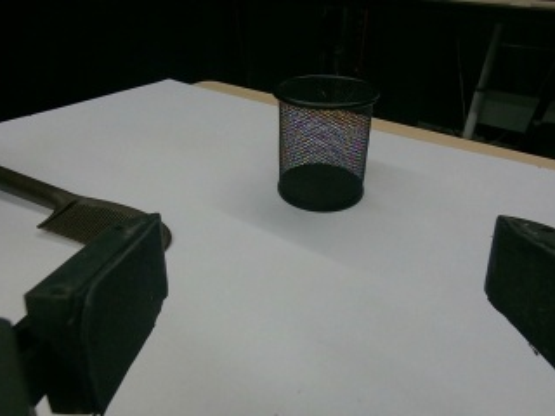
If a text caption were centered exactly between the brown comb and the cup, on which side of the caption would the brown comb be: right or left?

Left.

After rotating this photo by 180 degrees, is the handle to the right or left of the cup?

Right.

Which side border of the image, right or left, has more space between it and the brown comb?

Right.

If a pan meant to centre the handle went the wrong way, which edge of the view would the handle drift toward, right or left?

Left.

